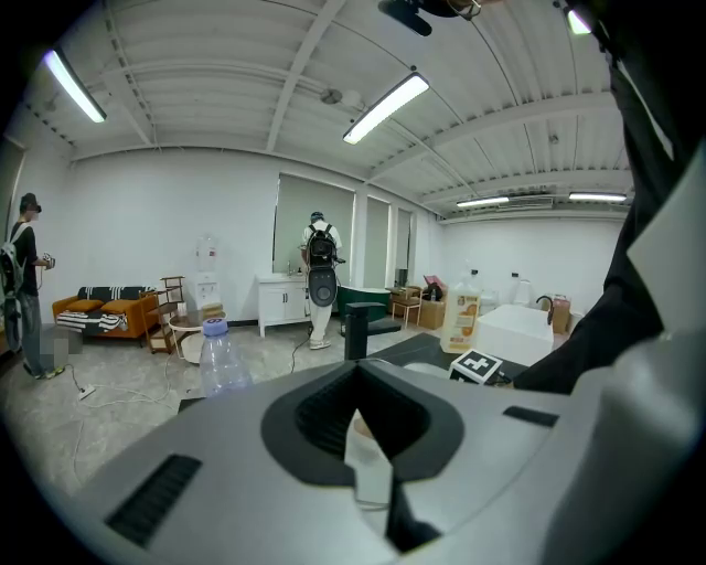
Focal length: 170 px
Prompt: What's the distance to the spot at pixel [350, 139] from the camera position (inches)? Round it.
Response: Approx. 65 inches

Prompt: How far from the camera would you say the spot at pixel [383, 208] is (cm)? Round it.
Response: Approx. 364 centimeters

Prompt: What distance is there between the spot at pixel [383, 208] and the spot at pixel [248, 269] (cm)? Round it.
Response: Approx. 307 centimeters

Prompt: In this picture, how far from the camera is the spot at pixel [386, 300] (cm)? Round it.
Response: Approx. 311 centimeters

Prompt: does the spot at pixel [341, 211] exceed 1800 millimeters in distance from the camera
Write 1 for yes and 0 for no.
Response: 1

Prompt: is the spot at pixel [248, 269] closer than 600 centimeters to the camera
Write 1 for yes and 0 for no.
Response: 1

